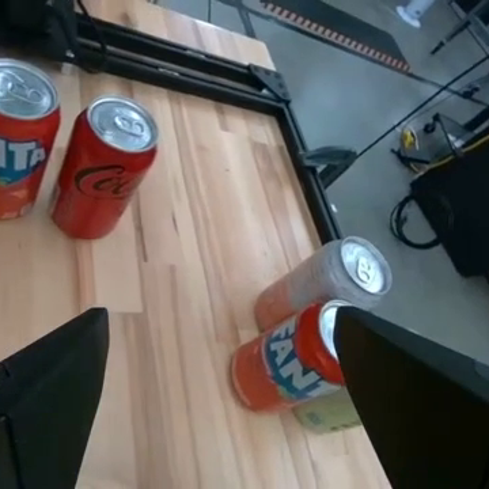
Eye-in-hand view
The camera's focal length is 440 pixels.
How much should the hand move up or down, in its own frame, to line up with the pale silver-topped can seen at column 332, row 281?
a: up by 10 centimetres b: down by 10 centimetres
b: down by 10 centimetres
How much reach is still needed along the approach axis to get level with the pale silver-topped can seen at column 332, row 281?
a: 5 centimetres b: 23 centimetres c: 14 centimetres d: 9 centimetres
b: 23 centimetres
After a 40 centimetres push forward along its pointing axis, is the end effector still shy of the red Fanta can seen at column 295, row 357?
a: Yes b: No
b: No
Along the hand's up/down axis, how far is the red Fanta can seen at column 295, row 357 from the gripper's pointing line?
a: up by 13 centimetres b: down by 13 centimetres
b: down by 13 centimetres
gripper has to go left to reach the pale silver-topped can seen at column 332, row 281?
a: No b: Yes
a: No
